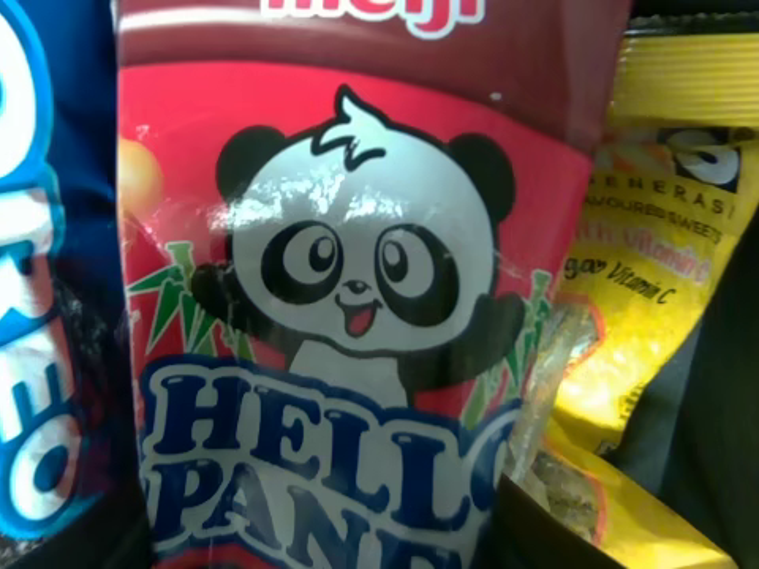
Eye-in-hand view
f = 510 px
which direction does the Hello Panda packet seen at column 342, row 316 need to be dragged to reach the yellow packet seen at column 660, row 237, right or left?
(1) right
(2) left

(1) right

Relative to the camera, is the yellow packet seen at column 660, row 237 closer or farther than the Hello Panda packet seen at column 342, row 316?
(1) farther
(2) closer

(1) farther

